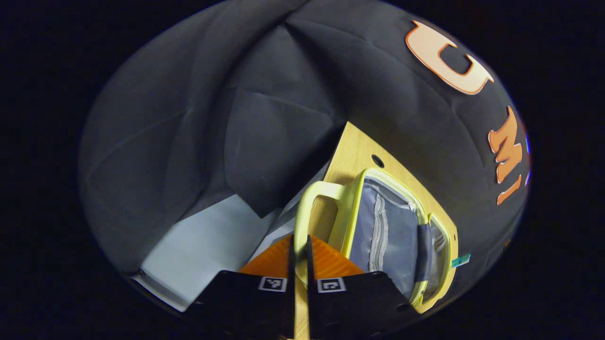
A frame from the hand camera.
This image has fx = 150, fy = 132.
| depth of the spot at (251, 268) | 85 mm |
